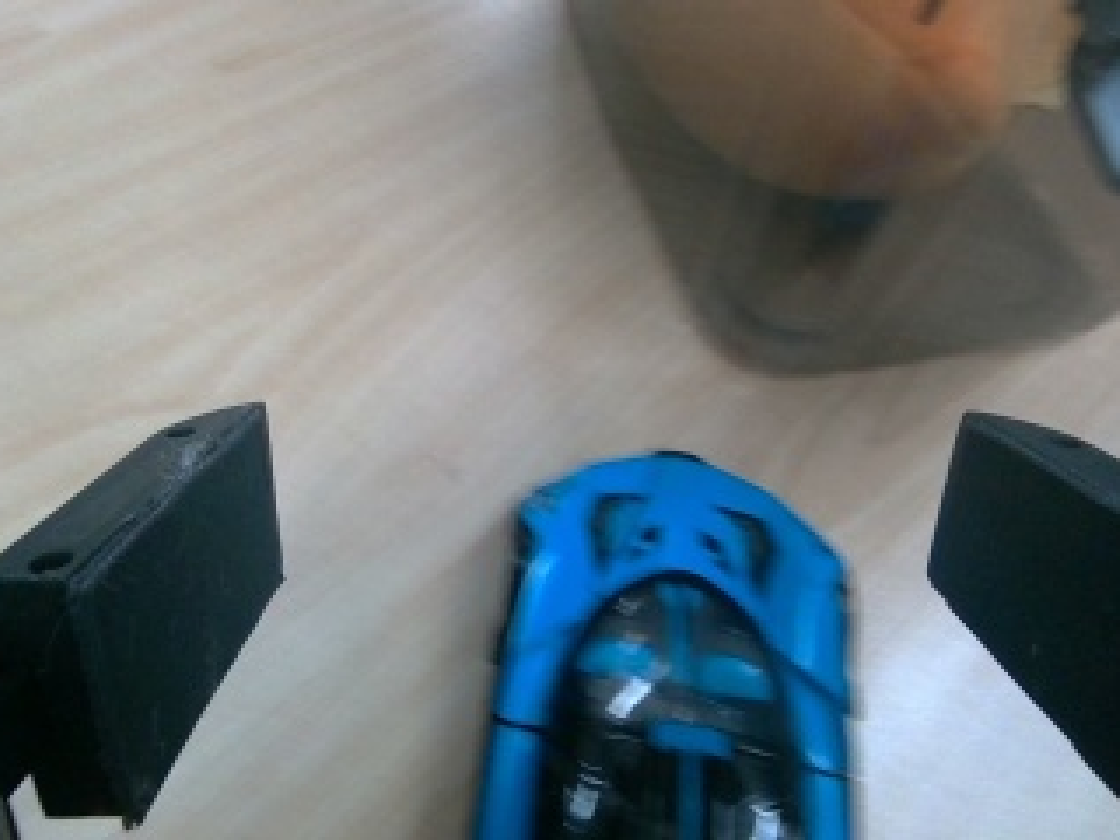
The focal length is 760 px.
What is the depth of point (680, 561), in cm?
14.5
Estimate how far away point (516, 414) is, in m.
0.189
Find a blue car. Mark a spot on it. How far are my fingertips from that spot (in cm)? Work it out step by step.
Where the fingertips would meet: pixel (600, 471), depth ≈ 11.4 cm
Blue car: pixel (673, 691), depth ≈ 12.9 cm
Ahead = object depth - fingertip depth = 12.9 - 11.4 = 1.5 cm
Right of the fingertips ≈ 1.4 cm
Down from the fingertips ≈ 3.9 cm
Distance = √(ahead² + right² + down²) = √(1.5² + 1.4² + 3.9²) = 4.4 cm
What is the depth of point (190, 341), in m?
0.194
